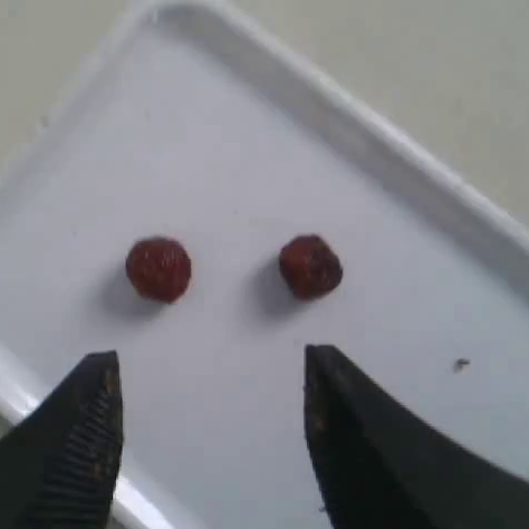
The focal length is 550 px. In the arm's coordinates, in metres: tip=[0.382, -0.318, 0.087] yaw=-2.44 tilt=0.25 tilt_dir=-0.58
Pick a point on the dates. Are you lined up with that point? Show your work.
Dates: pixel (160, 269)
Where the gripper would land: (225, 289)
Gap right in the picture ≈ -0.024 m
Gap up in the picture ≈ 0.011 m
Picture right, in the arm's axes = (cos(yaw), sin(yaw)) = (cos(-2.44), sin(-2.44)) = (-0.764, -0.645)
Picture up, in the arm's axes = (-sin(yaw), cos(yaw)) = (0.645, -0.764)
Move = gap right · picture right + gap up · picture up = -0.024 · (-0.764, -0.645) + 0.011 · (0.645, -0.764) = (0.025, 0.007) m
Target = tip + move = (0.382, -0.318) + (0.025, 0.007) = (0.407, -0.311) m
Distance to move = √(0.025² + 0.007²) = 0.026 m
Lined up (within 0.02 m)? 0.026 ≥ 0.02, so no
